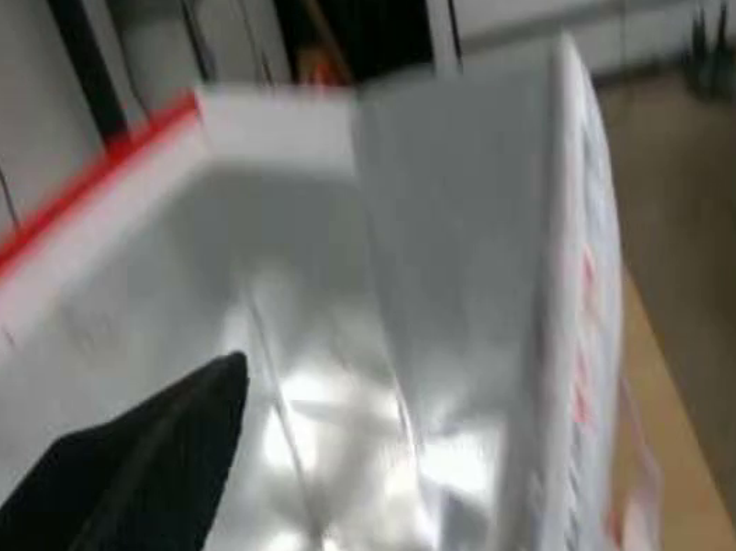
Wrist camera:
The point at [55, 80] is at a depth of 1.23 m.
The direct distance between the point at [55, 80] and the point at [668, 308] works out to 1.44 m.
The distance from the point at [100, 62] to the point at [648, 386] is 1.09 m.
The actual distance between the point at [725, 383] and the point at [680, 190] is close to 0.72 m.
